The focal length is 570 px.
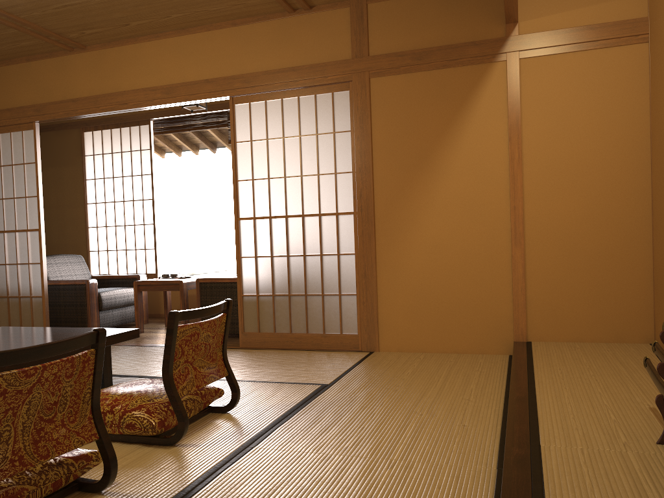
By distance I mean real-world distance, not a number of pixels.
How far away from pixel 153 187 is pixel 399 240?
367cm

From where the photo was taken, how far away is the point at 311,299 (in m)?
6.70

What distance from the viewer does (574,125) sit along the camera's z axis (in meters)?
3.64

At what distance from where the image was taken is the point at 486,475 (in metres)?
1.92

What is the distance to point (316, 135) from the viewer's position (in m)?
4.22

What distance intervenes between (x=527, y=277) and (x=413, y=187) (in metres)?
0.97

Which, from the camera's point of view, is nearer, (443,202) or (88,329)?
(88,329)

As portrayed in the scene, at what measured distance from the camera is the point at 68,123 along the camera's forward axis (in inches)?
273

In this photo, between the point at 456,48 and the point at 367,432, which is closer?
the point at 367,432

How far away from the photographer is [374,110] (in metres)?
4.05

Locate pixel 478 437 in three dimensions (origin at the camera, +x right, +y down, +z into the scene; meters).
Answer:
(0.58, 0.70, 2.28)

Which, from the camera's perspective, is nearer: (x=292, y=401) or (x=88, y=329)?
(x=292, y=401)

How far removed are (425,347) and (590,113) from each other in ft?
6.10

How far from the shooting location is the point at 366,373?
3444 millimetres

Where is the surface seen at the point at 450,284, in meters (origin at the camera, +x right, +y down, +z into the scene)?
(0.81, 0.16, 3.93)

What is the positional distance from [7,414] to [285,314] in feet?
16.9

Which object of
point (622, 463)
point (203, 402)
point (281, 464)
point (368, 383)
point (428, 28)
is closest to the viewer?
point (622, 463)

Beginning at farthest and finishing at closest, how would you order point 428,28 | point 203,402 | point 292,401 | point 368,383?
point 428,28
point 368,383
point 292,401
point 203,402

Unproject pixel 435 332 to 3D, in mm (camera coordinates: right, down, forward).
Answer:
(716, 502, 3979)

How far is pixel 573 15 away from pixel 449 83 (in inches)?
33.3

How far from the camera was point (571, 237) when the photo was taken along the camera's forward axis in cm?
368

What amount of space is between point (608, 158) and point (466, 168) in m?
0.87

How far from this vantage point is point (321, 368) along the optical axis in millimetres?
3625
